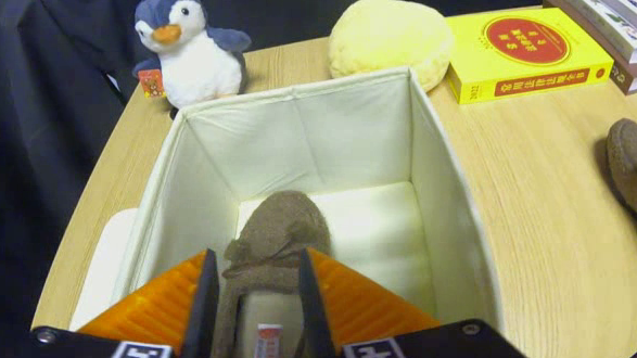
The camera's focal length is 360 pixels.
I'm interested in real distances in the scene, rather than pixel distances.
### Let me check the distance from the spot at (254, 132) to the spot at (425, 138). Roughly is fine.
14 cm

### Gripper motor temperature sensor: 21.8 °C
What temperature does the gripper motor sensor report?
21.8 °C

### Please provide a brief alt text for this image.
Gripper above a cream bin on a table

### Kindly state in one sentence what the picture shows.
The picture shows a gripper with orange fingers positioned over an open cream bin containing a brown fabric item, with plush objects and books on the wooden table behind it.

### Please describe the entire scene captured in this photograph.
An open cream-coloured bin stands on a light wooden table, with a brown, slipper-like fabric item inside it and two orange gripper fingers in the foreground. Behind the bin are a penguin plush, a rounded yellow plush object and a thick yellow book. Part of another brown item is visible at the right edge, and dark fabric lies beyond the left side of the table.

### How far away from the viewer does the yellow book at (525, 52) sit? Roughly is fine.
42 cm

